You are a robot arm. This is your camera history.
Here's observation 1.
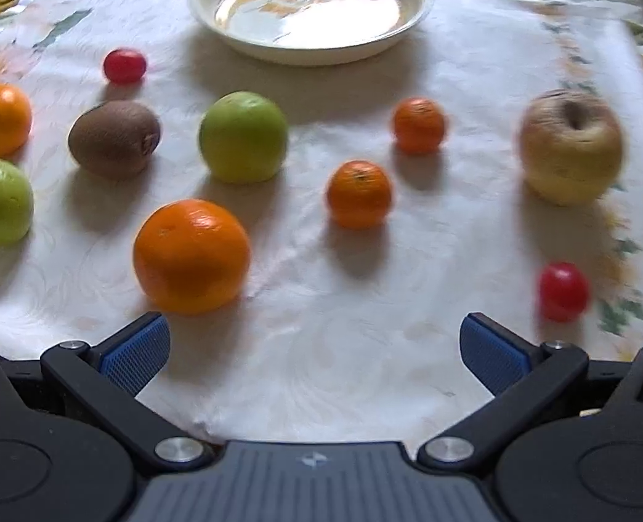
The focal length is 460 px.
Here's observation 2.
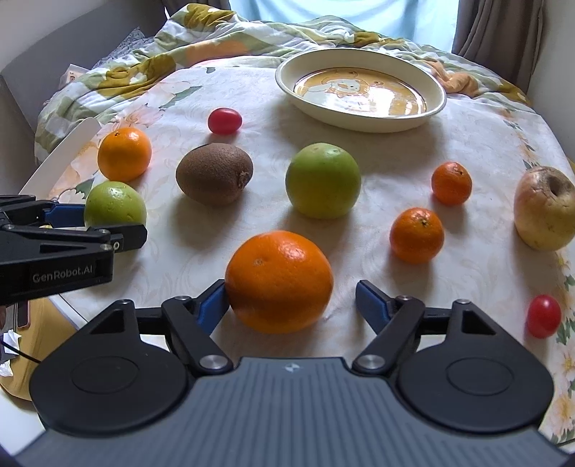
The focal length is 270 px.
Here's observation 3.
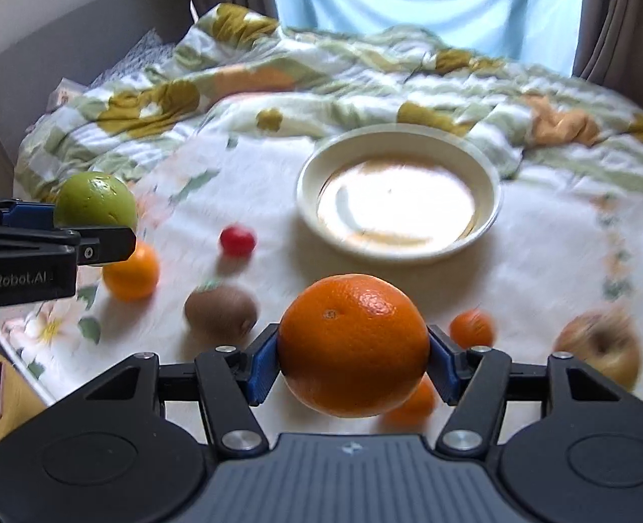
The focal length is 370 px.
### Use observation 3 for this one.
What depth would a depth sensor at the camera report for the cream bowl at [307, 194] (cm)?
Approximately 35.2 centimetres

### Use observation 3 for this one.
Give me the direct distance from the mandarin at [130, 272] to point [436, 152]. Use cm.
Approximately 33.3 centimetres

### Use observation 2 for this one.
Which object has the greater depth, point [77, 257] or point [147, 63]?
Point [147, 63]

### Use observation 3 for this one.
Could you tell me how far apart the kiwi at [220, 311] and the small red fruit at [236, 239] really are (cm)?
Approximately 8.8 centimetres

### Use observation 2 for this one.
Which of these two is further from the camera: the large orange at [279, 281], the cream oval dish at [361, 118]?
The cream oval dish

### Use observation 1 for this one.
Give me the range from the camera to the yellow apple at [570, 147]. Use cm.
Approximately 21.7 centimetres

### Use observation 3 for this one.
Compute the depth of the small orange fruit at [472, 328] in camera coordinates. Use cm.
Approximately 24.0 centimetres

